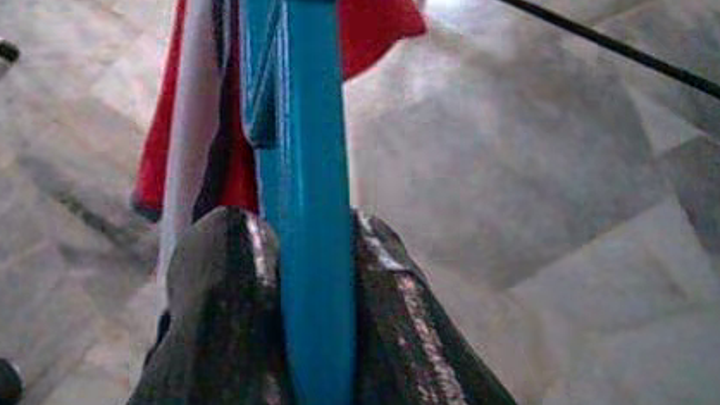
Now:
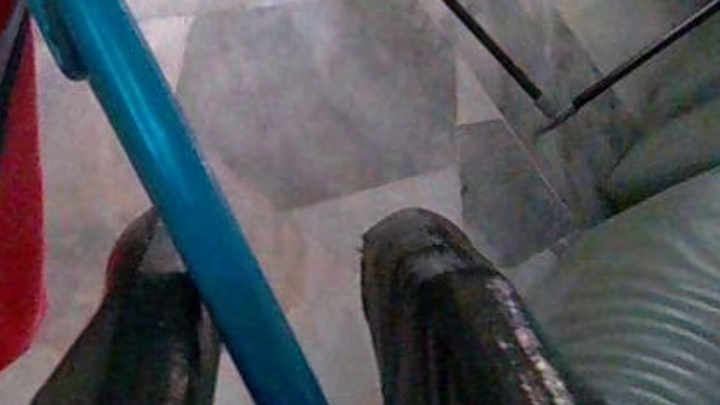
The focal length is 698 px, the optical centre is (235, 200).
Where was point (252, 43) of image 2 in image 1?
[416, 138]
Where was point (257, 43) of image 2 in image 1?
[421, 137]
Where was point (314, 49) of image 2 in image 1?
[478, 125]
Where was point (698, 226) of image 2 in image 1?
out of view
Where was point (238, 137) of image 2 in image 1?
[433, 228]
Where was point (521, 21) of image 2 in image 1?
[683, 34]
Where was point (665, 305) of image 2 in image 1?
out of view
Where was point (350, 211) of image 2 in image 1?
[574, 271]
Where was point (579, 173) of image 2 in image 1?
out of view
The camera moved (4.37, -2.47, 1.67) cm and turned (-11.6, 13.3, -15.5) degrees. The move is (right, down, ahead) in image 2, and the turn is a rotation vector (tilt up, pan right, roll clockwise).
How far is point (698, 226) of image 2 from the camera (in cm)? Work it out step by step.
Match in image 1: out of view, so can't triangulate
Estimated depth ≈ 59.3 cm
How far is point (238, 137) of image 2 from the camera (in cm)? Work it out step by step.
Match in image 1: (433, 228)
Lens distortion: small
Corrected for the turn = (433, 228) rotated by (11.6, -13.3, 15.5) degrees = (273, 118)
Parallax in x = 273 - 238 = 35 px
Pixels from centre = 273 - 235 = 38 px
Depth = (focal length * move right - pixels from centre * move ahead) / parallax = (698 * 4.37 - 38 * 1.67) / 35 = (3050.26 - 63.46) / 35 = 2986.8 / 35 = 85.3 cm
